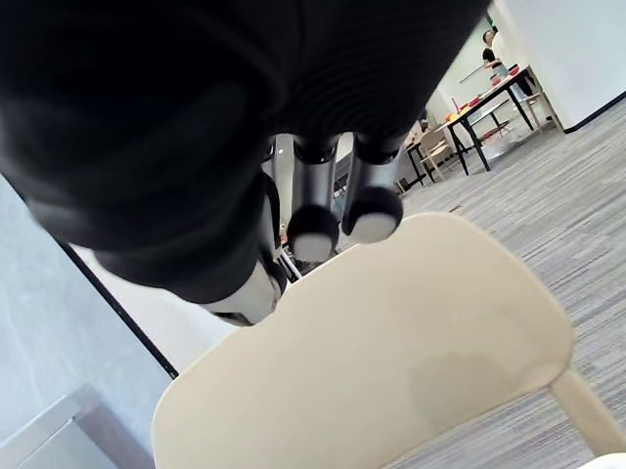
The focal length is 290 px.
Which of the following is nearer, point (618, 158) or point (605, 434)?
point (605, 434)

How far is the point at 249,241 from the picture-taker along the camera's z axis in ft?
0.240

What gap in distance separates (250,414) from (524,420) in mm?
890

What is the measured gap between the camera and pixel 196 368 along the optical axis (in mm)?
324

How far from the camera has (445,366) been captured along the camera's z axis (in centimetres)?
25.3

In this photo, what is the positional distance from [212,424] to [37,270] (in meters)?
0.346

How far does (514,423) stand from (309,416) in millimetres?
863

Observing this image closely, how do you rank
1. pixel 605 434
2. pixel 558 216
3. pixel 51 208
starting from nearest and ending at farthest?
pixel 51 208, pixel 605 434, pixel 558 216

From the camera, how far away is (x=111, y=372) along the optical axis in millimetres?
432

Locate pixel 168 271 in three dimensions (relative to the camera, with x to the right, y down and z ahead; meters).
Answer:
(-0.030, 0.006, 0.066)

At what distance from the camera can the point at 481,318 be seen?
0.814 ft

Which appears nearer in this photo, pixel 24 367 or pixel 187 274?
pixel 187 274

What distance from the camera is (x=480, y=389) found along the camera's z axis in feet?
0.793

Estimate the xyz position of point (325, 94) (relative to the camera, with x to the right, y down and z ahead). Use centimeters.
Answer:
(0.5, -3.4, 6.6)

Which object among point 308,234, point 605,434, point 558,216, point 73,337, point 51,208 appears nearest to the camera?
point 51,208

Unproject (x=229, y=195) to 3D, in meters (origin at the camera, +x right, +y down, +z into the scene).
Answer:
(-0.016, -0.011, 0.062)

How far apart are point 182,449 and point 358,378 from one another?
0.204 metres

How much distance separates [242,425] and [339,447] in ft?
0.331

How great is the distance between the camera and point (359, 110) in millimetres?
73

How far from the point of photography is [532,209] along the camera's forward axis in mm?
1837

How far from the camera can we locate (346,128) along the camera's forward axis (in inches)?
3.02

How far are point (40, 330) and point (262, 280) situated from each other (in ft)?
1.732

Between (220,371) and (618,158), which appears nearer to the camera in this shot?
(220,371)
